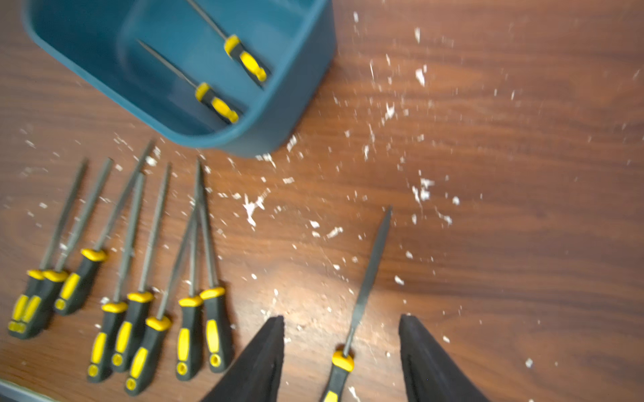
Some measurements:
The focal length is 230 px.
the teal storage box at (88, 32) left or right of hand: left
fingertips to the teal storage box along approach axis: 203 millimetres
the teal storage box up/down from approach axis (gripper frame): up 127 millimetres
